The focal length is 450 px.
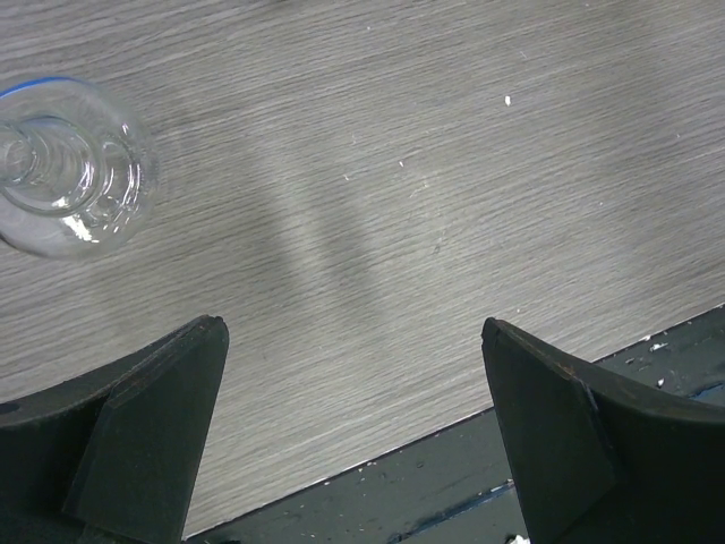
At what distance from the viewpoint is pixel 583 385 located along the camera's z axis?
0.286ft

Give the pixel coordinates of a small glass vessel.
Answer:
(67, 166)

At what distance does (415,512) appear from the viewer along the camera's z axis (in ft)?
0.977

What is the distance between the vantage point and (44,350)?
0.236 meters

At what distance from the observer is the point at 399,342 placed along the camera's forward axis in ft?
0.920

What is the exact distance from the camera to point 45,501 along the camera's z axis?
6.5 centimetres

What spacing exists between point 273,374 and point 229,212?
98mm

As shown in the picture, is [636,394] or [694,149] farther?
[694,149]

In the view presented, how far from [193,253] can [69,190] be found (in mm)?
77

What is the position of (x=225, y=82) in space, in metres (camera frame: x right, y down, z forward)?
(-0.075, -0.104, 0.239)

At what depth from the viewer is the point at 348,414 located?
27.9 centimetres

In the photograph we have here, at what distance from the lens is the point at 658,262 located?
0.318m

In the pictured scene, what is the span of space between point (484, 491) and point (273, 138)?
0.271 m

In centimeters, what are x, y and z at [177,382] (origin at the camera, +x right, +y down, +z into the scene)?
(-4.6, 2.7, 11.0)

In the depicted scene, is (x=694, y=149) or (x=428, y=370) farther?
(x=694, y=149)

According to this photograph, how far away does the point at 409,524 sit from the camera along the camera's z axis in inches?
11.73

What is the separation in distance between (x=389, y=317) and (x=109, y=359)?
161 mm

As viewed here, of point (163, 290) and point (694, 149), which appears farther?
point (694, 149)
